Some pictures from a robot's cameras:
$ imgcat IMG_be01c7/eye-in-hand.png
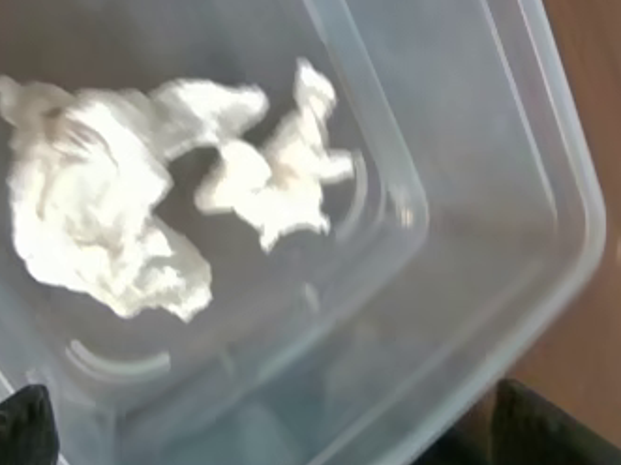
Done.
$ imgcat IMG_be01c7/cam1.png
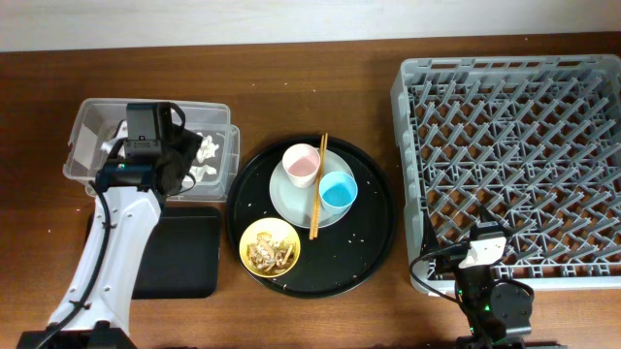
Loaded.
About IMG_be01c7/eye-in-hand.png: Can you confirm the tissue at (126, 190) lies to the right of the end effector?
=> no
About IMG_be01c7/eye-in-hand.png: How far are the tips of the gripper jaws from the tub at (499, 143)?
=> 163 mm
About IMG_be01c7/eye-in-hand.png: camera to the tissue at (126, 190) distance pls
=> 190 mm
